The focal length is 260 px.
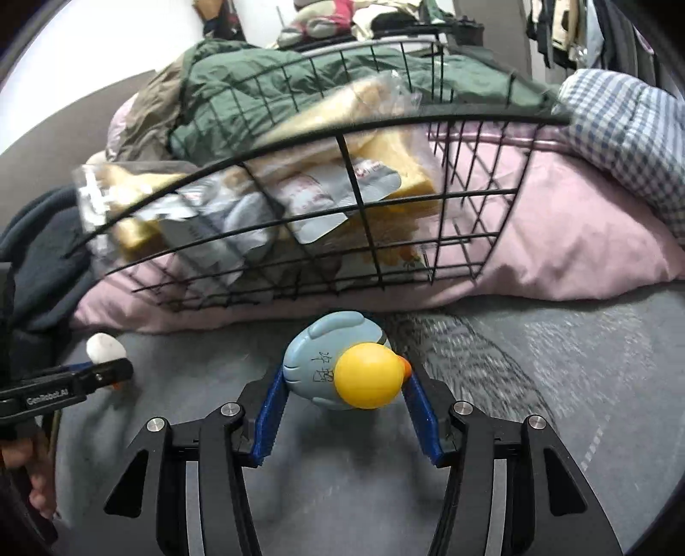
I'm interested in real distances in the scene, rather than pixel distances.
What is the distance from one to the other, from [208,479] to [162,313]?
0.191m

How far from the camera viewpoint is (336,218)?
10.3 centimetres

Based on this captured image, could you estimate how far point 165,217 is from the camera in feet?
0.353

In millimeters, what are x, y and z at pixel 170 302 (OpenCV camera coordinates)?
(-144, 13, 184)

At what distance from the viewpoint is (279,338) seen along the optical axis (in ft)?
0.593

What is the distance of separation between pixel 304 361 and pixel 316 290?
0.245 ft

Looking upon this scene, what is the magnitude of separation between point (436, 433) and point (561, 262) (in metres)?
0.159

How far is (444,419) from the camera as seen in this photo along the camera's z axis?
0.069 m

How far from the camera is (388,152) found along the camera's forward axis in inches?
4.17

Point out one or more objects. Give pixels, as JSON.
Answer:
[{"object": "checked pillow", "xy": [629, 141]}, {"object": "black wire basket", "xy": [351, 171]}, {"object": "white toy", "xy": [105, 349]}]

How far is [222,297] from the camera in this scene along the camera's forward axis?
0.176m

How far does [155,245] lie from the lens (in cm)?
13.3

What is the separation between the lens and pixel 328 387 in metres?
0.098

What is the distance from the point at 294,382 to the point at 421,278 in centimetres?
10.1

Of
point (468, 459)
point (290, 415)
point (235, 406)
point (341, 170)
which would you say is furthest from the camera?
point (290, 415)

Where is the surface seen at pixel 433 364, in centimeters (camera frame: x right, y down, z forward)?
(5.3, 4.6, 14.7)

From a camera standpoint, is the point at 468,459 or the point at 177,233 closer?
the point at 468,459

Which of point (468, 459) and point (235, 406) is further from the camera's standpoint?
point (235, 406)
